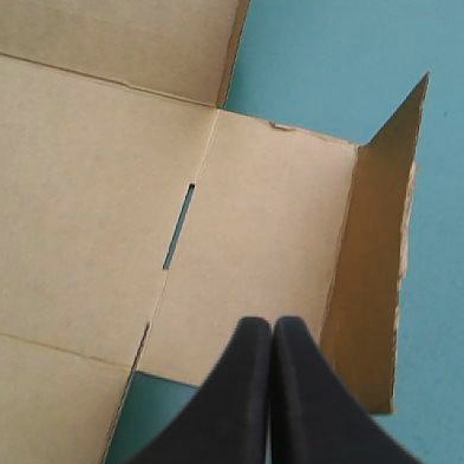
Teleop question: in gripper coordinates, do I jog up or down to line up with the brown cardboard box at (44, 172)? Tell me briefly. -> It's down in the gripper's frame.
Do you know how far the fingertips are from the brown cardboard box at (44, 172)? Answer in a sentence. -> From the fingertips, the distance to the brown cardboard box at (44, 172) comes to 300 mm.
